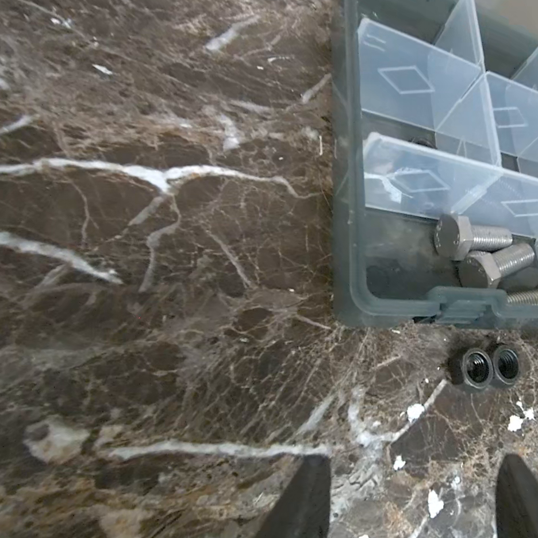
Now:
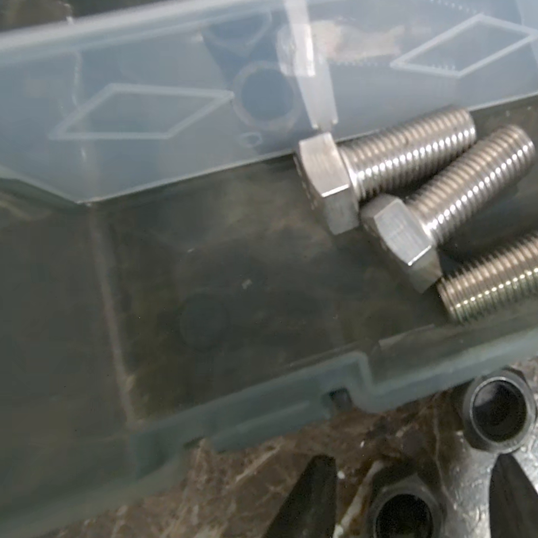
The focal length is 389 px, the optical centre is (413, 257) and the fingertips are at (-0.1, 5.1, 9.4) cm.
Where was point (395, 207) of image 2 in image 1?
[488, 256]
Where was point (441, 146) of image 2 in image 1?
[501, 241]
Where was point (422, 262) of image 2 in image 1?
[495, 282]
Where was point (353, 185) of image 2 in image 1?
[470, 241]
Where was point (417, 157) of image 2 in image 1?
[491, 241]
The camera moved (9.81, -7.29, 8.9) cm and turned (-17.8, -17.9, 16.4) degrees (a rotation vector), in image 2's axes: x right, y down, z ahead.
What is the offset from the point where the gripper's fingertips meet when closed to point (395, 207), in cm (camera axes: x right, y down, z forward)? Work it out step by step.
Same point in image 1: (488, 256)
Lens distortion: small
With the camera's turn undone = (488, 256) rotated by (17.8, 17.9, -16.4) degrees = (612, 78)
Parallax in x = 612 - 395 = 217 px
Pixels from centre = 612 - 413 = 199 px
Depth = (focal length · move right - pixels from centre · move ahead) / parallax = (389 · 9.81 - 199 · 8.9) / 217 = (3816.09 - 1771.1) / 217 = 2044.99 / 217 = 9.4 cm
Right of the camera = (x - centre x) · depth / focal length = (395 - 413) · 9.4 / 389 = -0.4 cm
Down from the camera = (y - centre y) · depth / focal length = (207 - 257) · 9.4 / 389 = -1.2 cm
Offset = (right, down, depth) - fingertips = (-0.4, -1.2, 9.4) - (-0.1, 5.1, 9.4) = (-0.3, -6.3, 0.0) cm
Between the fingers? no
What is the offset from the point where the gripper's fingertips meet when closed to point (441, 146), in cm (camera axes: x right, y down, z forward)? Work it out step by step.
Same point in image 1: (501, 241)
Lens distortion: small
With the camera's turn undone = (501, 241) rotated by (17.8, 17.9, -16.4) degrees = (626, 53)
Parallax in x = 626 - 441 = 185 px
Pixels from centre = 626 - 413 = 213 px
Depth = (focal length · move right - pixels from centre · move ahead) / parallax = (389 · 9.81 - 213 · 8.9) / 185 = (3816.09 - 1895.7) / 185 = 1920.39 / 185 = 10.4 cm
Right of the camera ≈ 0.8 cm
Down from the camera ≈ -2.8 cm
Offset = (right, down, depth) - fingertips = (0.8, -2.8, 10.4) - (-0.1, 5.1, 9.4) = (0.9, -7.9, 1.0) cm
Between the fingers? no
